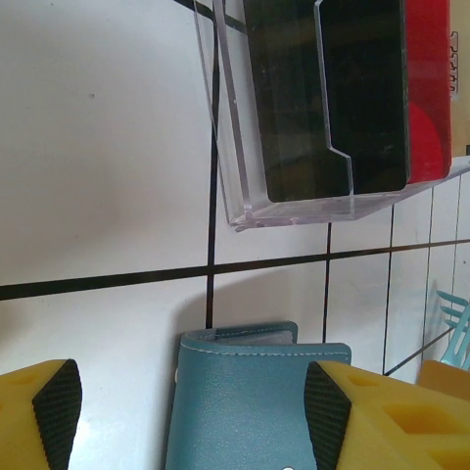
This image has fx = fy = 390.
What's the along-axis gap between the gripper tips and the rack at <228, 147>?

9.2 cm

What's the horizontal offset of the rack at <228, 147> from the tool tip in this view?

Right 1.5 cm

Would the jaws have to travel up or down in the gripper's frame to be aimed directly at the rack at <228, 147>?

Up

